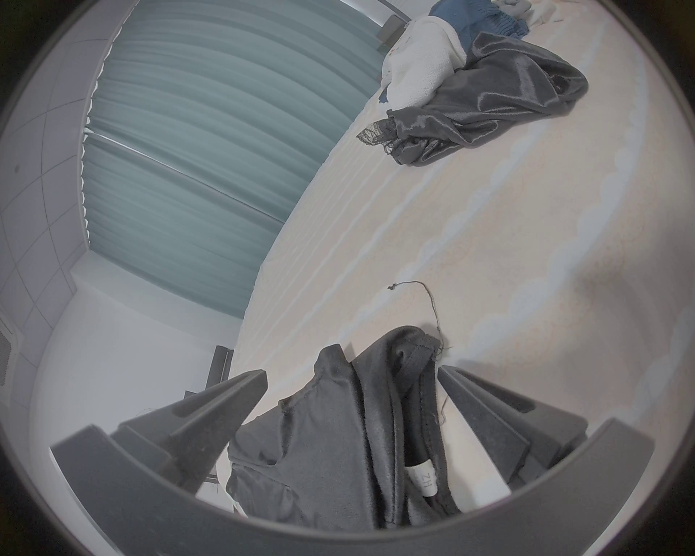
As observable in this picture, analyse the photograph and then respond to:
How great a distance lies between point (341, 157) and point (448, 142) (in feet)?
1.942

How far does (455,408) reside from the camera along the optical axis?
0.082m

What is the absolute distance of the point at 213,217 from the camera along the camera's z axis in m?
1.398

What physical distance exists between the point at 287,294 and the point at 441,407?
15.59 inches

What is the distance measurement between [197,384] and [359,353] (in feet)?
8.267

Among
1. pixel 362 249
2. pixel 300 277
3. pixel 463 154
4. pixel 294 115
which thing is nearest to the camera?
pixel 463 154

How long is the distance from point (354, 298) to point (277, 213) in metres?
1.540

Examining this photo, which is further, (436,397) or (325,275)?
(325,275)

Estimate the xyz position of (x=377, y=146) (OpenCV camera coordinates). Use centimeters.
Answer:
(6.4, -27.9, 34.6)

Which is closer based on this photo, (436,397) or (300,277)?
(436,397)

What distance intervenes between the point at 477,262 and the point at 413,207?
96 millimetres

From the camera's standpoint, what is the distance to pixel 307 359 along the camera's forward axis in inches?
9.22

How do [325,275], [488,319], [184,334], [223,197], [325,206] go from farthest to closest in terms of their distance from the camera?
[184,334] > [223,197] > [325,206] > [325,275] > [488,319]

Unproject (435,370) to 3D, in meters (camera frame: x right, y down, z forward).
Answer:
(0.054, 0.057, 0.102)

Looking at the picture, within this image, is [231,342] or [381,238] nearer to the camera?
[381,238]

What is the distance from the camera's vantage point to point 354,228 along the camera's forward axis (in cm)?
27.0

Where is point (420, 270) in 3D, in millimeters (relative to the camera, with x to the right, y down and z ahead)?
(58, -6, 143)

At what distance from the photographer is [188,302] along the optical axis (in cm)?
194.7

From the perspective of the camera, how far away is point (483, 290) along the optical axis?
0.316 ft

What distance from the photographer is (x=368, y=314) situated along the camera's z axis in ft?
0.570

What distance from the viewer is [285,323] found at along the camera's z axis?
363 mm

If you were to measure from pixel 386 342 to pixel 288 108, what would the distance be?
1.539 metres

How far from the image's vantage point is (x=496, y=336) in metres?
0.081
